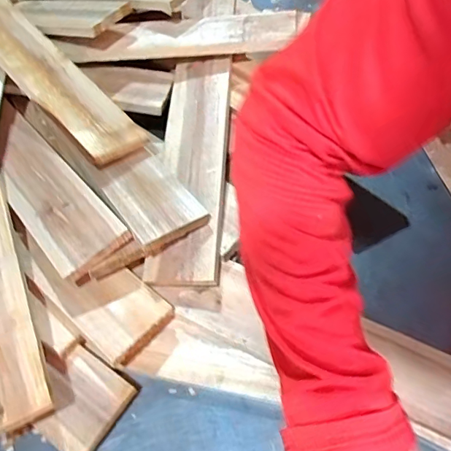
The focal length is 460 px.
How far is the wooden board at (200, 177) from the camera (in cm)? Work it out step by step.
Edge pixels: (195, 61), (180, 286)
Physical size ≈ 27.5 cm
Size in pixels = √((195 - 180)² + (286 - 61)²) = 225 px
Depth = focal length · physical size / size in pixels = 460 · 27.5 / 225 = 56.2 cm
